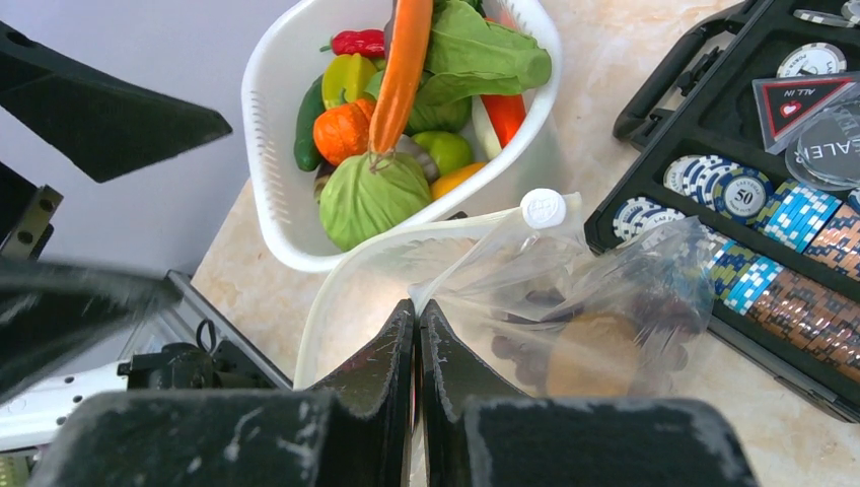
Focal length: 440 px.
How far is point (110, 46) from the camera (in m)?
0.551
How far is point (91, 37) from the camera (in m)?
0.535
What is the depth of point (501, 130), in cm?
38.2
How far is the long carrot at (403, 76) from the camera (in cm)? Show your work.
Physical size: about 2.7 cm
Opposite edges: (385, 72), (419, 80)
Apparent size = sqrt((419 - 385)^2 + (80 - 72)^2) = 35 px
Distance from the camera = focal length * physical size / apparent size = 440 * 2.7 / 35 = 33.9 cm
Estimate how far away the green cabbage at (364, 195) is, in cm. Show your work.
Physical size: about 9.5 cm
Opposite edges: (320, 218), (420, 167)
Apparent size = sqrt((420 - 320)^2 + (218 - 167)^2) = 112 px
Distance from the camera = focal length * physical size / apparent size = 440 * 9.5 / 112 = 37.3 cm
